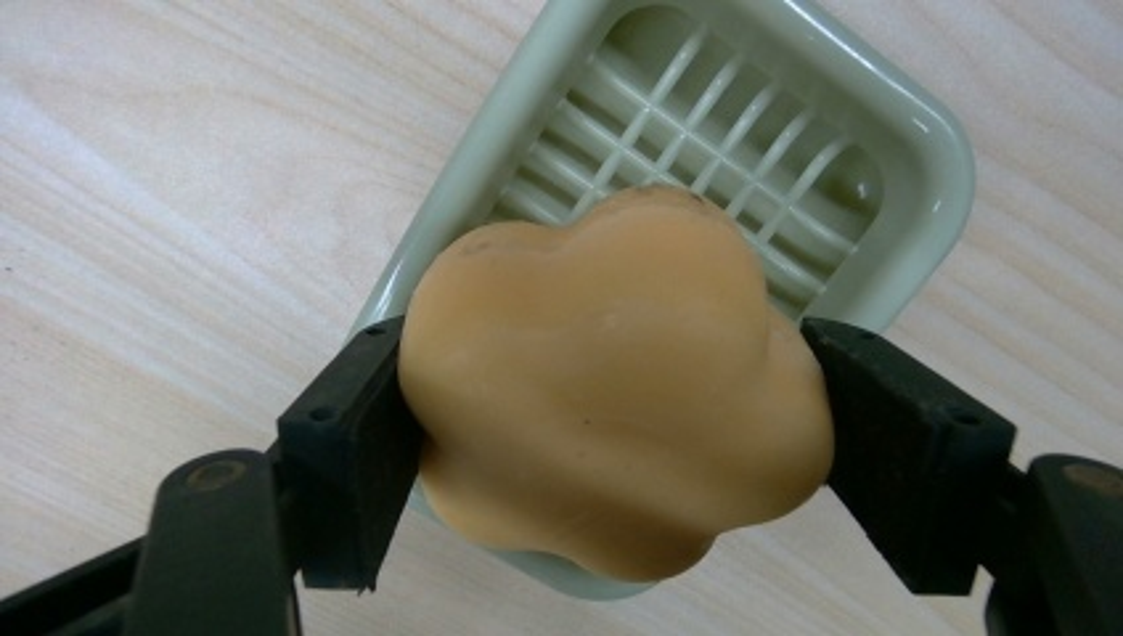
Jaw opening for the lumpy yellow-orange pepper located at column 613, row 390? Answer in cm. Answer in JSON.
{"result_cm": 5.7}
